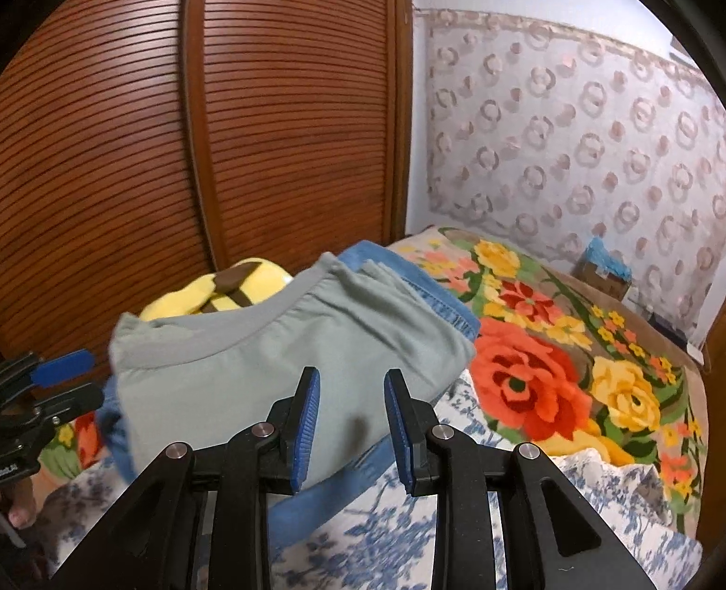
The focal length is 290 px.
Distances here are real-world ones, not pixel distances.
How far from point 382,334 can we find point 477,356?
55.3cm

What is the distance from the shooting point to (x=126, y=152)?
0.405 metres

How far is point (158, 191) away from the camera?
0.509 m

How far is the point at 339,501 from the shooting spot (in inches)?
5.37

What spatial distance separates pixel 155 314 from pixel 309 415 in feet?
1.523

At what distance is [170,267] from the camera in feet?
1.995

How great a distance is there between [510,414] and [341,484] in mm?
527

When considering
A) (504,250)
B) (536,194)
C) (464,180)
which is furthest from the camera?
(464,180)

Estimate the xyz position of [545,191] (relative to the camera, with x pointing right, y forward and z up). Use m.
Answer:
(1.098, 1.403, 0.623)

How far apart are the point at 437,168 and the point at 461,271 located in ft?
3.951

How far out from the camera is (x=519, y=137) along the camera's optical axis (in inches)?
53.39

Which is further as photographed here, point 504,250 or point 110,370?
point 504,250

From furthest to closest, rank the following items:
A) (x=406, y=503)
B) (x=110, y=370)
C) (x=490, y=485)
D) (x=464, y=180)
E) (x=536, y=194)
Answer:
(x=464, y=180) → (x=536, y=194) → (x=110, y=370) → (x=406, y=503) → (x=490, y=485)

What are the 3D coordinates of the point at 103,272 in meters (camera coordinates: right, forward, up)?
(-0.592, 0.461, 0.056)

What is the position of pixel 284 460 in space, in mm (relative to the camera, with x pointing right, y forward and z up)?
(-20, 64, -43)

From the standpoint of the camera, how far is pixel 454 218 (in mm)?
1944

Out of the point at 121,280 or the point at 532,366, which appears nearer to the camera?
the point at 121,280

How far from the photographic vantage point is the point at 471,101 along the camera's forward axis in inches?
56.26

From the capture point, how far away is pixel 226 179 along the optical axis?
0.595 m

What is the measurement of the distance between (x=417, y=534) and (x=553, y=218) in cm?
181.9

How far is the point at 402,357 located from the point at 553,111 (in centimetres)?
178.7

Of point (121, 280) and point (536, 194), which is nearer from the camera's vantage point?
point (121, 280)

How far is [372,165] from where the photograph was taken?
3.125 ft
